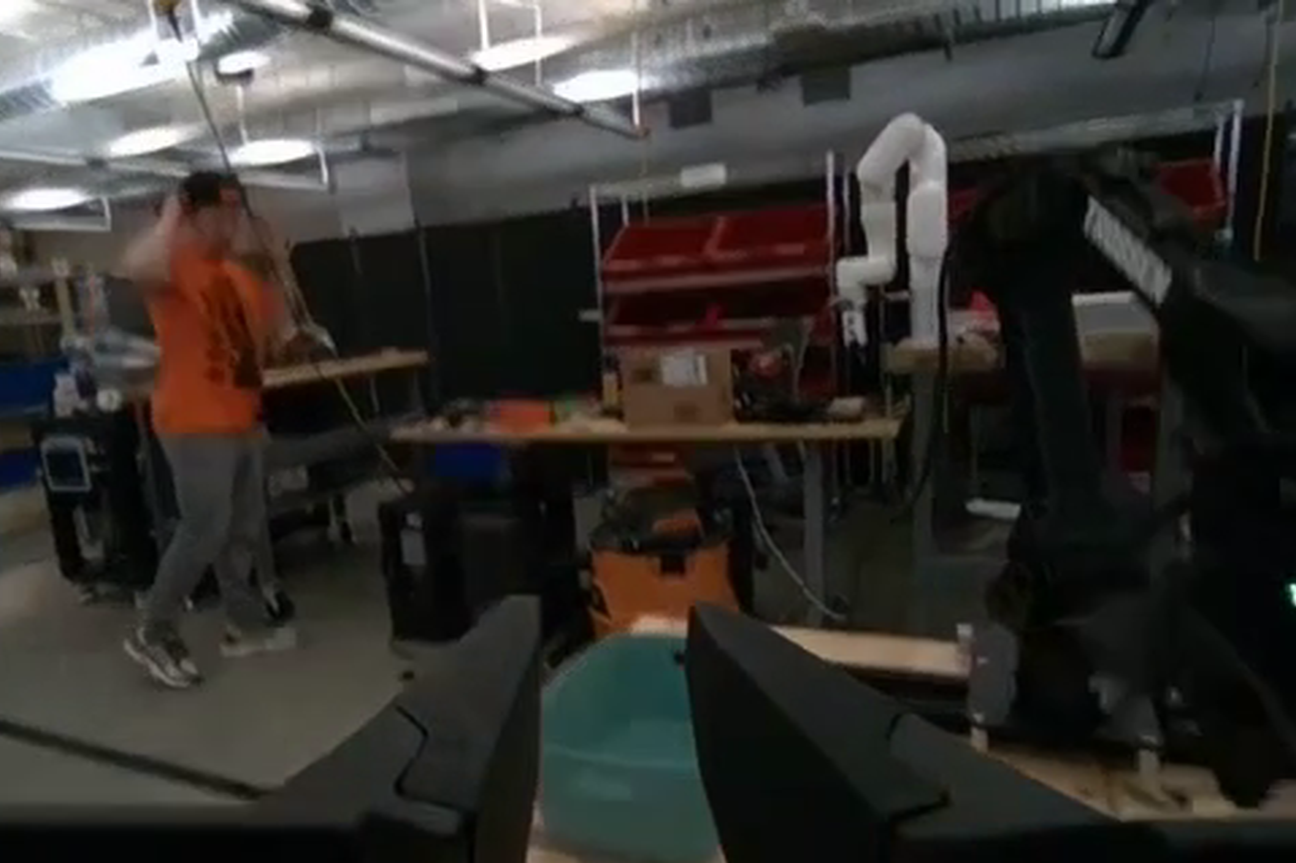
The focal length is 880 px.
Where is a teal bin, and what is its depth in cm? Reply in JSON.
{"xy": [626, 810], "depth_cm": 53.4}
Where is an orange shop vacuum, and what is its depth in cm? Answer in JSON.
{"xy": [661, 550], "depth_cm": 276.6}
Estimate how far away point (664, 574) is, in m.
2.776
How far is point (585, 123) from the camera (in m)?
5.351
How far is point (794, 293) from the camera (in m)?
3.665
